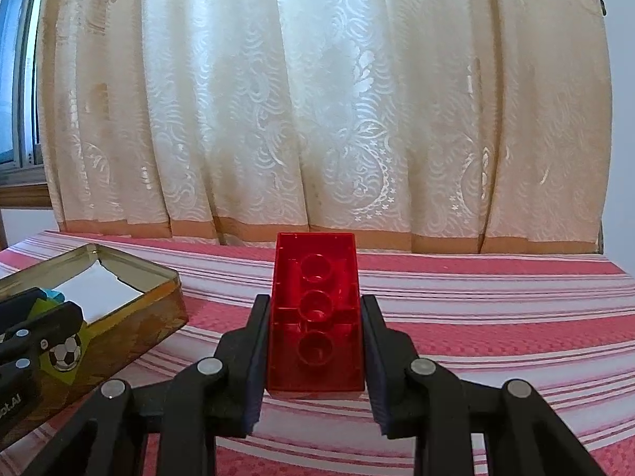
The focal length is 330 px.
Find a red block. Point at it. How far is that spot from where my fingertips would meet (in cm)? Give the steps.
Where the fingertips would meet: at (316, 310), depth: about 12.9 cm
Red block: at (316, 322), depth: about 10.2 cm
Ahead = object depth - fingertip depth = 10.2 - 12.9 = -2.7 cm
Right of the fingertips: about 0.0 cm
Down from the fingertips: about -0.3 cm
Distance = sqrt(ahead^2 + right^2 + down^2) = sqrt((-2.7)^2 + 0.0^2 + (-0.3)^2) = 2.7 cm
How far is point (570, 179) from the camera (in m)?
0.391
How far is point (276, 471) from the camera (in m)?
0.150
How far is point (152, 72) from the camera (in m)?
0.424
